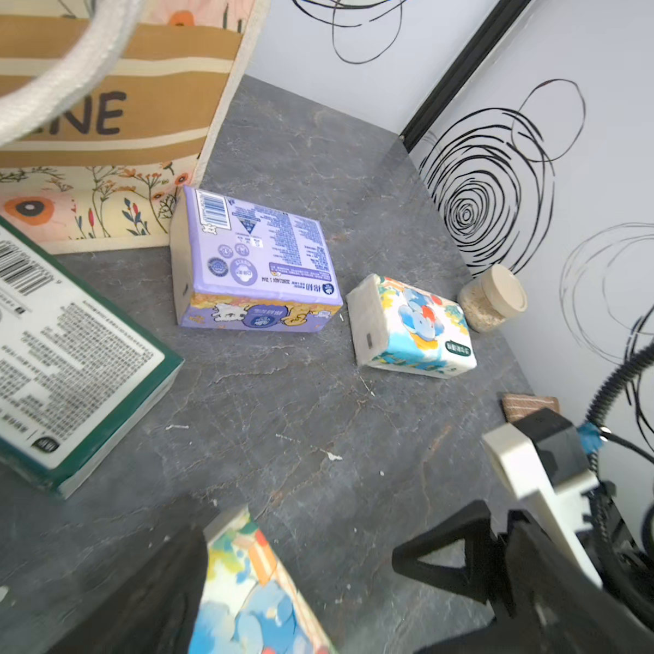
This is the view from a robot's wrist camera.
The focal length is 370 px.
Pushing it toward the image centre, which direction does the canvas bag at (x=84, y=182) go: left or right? right
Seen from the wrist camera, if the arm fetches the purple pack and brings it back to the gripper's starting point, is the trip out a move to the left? yes
